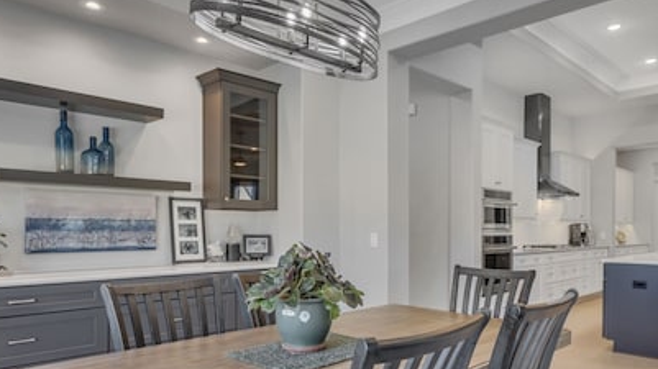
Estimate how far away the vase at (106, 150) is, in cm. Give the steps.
Edges: (104, 126), (110, 174)
Real span ≈ 34.2 cm
Apparent span = √((110 - 104)² + (174 - 126)²) = 48 px
Focal length ≈ 510 px
Depth = focal length × real span / apparent span = 510 × 34.2 / 48 = 363.4 cm
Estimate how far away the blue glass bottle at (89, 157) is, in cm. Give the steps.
Edges: (92, 136), (92, 174)
Real span ≈ 26.7 cm
Apparent span = 174 - 136 = 38 px
Depth = focal length × real span / apparent span = 510 × 26.7 / 38 = 358.3 cm
